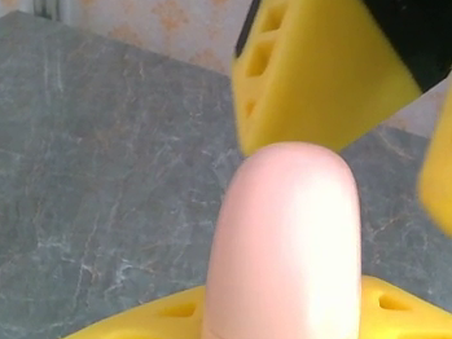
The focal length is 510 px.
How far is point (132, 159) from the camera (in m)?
0.536
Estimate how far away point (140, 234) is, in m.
0.458
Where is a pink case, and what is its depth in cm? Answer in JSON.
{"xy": [281, 251], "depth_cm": 6.0}
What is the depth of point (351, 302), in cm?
6.3
